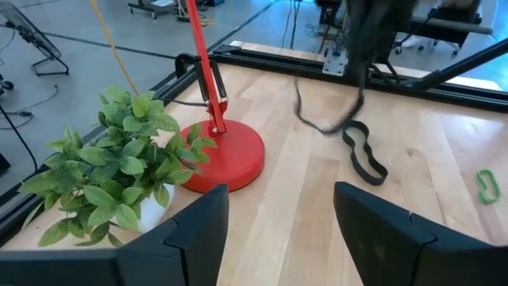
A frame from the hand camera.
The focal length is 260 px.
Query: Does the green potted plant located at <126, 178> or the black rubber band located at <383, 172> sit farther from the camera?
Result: the black rubber band
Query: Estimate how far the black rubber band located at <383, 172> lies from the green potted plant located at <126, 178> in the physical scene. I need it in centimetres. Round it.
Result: 35 centimetres
